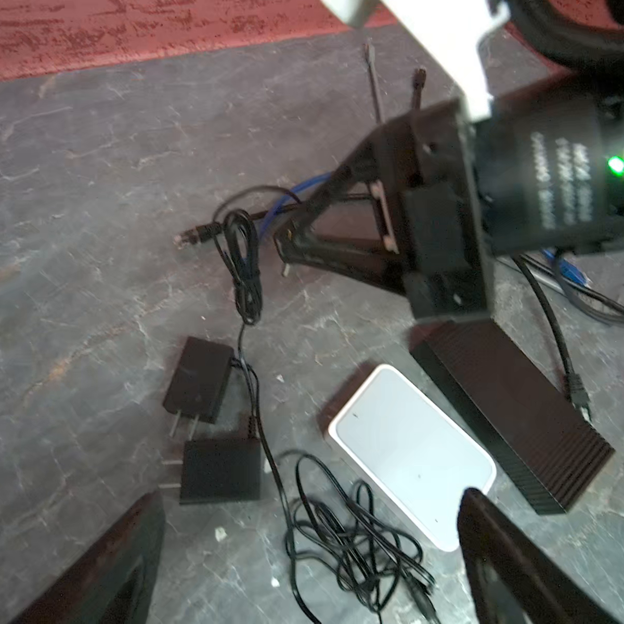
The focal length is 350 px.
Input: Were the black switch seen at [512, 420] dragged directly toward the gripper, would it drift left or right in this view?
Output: left
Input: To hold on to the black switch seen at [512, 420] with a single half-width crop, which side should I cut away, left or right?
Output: left
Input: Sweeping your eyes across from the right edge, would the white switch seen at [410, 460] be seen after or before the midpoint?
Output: before
